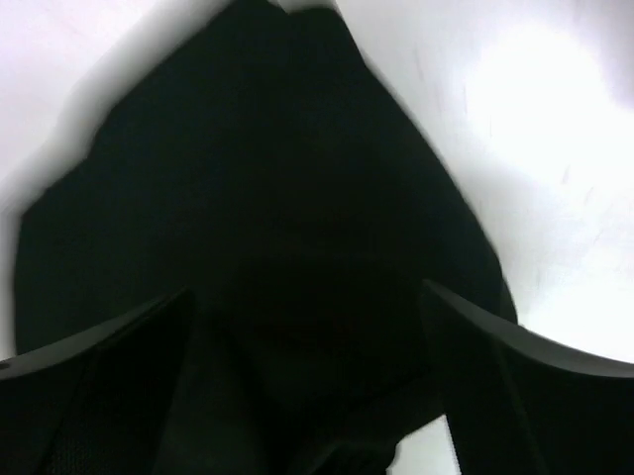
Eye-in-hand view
[request] Pick the farther one: the point at (473, 190) or the point at (138, 240).
[A] the point at (473, 190)
[B] the point at (138, 240)
[reply] B
[request] Between the point at (357, 18) and the point at (49, 55), which is further from where the shot was taken?
[A] the point at (357, 18)
[B] the point at (49, 55)
[reply] B
[request] How far off is the point at (218, 195) from whoever took this picture?
[A] 0.490 meters
[B] 0.255 meters
[C] 0.132 meters
[D] 0.944 meters
[reply] B
[request] Based on this photo, what's the distance between the point at (186, 394) and the point at (49, 55)?
[A] 0.606 meters
[B] 0.293 meters
[C] 0.204 meters
[D] 0.422 meters
[reply] B
[request] Range to the point at (446, 269)?
[A] 0.218 meters
[B] 0.142 meters
[C] 0.335 meters
[reply] A
[request] Compute the depth of the point at (186, 394) in camera coordinates.
[A] 0.163 meters
[B] 0.257 meters
[C] 0.407 meters
[reply] B
